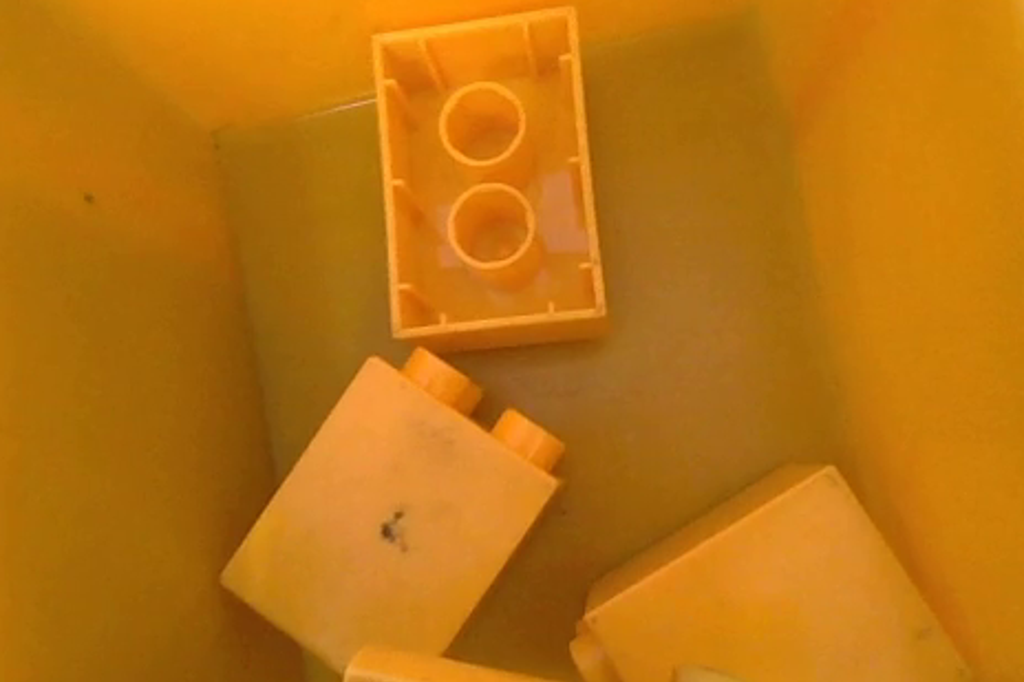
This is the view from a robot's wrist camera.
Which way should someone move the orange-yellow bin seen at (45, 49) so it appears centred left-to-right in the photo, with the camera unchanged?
right
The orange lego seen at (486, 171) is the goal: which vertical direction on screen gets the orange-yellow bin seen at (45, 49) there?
down
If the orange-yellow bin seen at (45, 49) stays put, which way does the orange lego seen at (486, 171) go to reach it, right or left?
left
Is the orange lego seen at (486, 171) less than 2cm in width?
no
